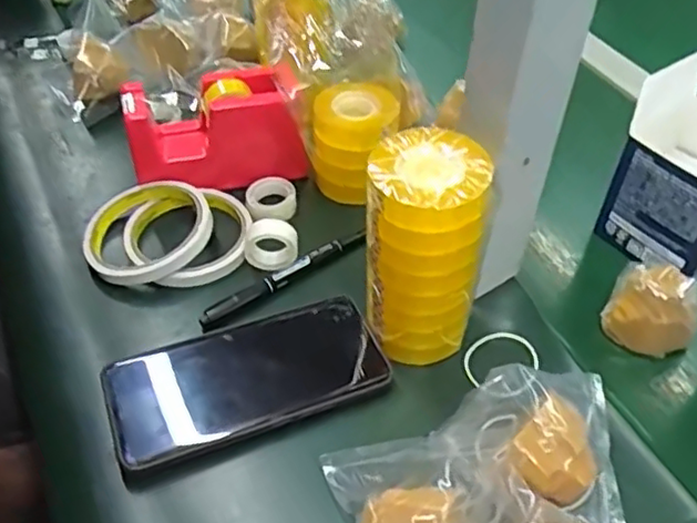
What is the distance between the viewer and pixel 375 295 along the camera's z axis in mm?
414

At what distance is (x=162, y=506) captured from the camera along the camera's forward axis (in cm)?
37.1

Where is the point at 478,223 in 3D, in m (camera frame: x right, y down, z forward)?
(0.066, -0.020, 0.354)

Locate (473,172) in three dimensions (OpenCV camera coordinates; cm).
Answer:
(6.3, -4.5, 34.7)

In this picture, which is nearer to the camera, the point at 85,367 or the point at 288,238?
the point at 85,367

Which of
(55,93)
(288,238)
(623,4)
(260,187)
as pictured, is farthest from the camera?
(623,4)

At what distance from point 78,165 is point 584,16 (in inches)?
15.54

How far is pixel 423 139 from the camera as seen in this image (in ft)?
1.199

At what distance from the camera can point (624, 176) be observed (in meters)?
0.476

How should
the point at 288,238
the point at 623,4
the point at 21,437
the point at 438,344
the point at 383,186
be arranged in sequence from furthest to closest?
the point at 623,4
the point at 21,437
the point at 288,238
the point at 438,344
the point at 383,186

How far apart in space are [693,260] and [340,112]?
262mm

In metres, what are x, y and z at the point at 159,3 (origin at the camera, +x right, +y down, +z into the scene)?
(-0.173, -0.235, 0.633)

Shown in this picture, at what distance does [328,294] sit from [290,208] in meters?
0.089

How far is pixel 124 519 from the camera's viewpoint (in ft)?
1.194

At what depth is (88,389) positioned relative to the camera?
41.0cm

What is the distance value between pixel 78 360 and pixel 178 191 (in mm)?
144

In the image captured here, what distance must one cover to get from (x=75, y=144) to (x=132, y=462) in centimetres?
30.3

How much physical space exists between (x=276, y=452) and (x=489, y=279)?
0.569 feet

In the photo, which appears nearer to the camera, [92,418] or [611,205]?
[92,418]

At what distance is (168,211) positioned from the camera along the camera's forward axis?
511mm

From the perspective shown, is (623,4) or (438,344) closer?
(438,344)

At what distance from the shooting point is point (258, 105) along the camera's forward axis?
19.63 inches

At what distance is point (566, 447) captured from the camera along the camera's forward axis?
352mm
